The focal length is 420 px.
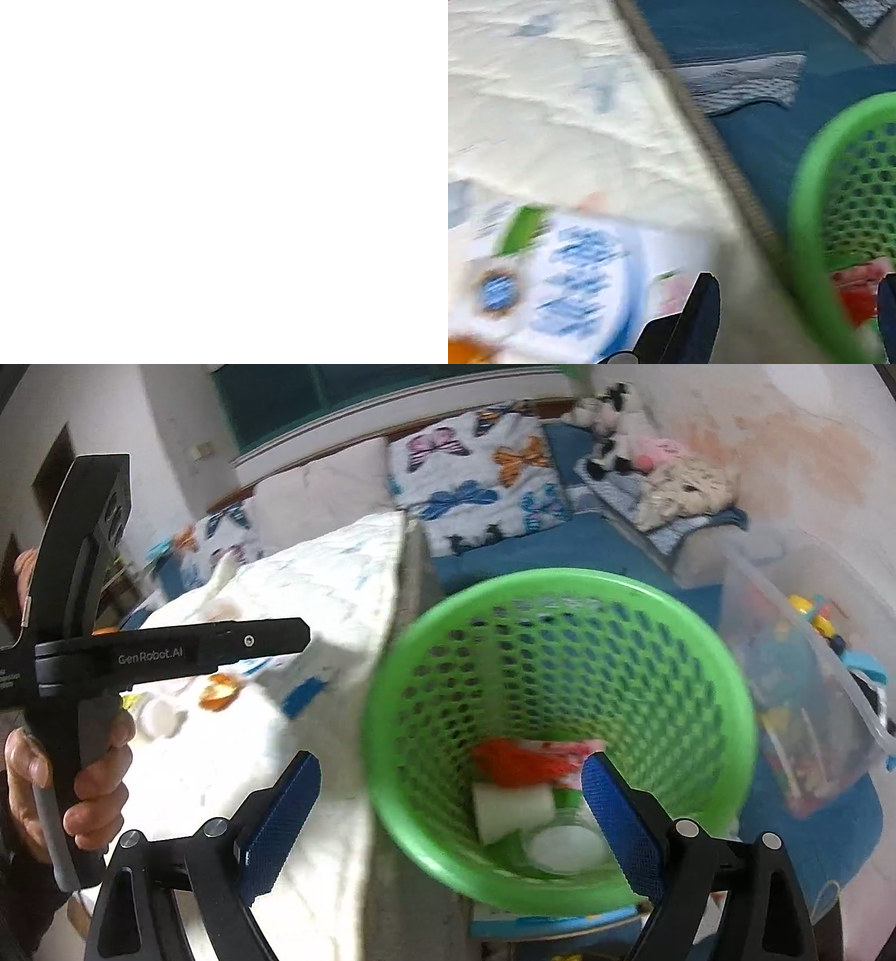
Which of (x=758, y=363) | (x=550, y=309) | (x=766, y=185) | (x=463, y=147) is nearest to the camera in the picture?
(x=550, y=309)

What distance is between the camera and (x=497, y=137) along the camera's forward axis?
0.275 metres

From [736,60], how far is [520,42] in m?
0.557

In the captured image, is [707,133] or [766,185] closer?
[707,133]

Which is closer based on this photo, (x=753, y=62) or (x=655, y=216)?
(x=655, y=216)

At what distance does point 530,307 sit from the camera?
15.7cm

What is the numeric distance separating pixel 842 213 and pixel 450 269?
329 mm

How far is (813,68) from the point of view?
31.62 inches

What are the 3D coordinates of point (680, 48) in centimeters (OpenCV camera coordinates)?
(0.8, -27.9, 86.0)

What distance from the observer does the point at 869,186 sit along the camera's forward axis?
347 mm

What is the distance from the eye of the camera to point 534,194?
24.6 cm

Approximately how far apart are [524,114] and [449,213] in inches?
3.51

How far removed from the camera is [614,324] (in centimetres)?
15.4

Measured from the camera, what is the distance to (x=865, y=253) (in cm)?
43.2

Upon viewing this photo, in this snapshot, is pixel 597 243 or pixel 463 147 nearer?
pixel 597 243

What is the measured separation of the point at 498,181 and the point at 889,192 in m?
0.330

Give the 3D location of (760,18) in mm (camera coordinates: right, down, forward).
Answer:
(194, -390, 934)

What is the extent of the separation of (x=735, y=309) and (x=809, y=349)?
42 mm

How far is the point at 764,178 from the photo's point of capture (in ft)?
2.044

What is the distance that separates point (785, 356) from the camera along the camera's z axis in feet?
0.595

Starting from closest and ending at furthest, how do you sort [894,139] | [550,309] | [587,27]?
1. [550,309]
2. [894,139]
3. [587,27]

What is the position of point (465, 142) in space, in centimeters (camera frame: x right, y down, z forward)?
(-15.0, -2.6, 27.4)

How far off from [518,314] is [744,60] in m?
0.746
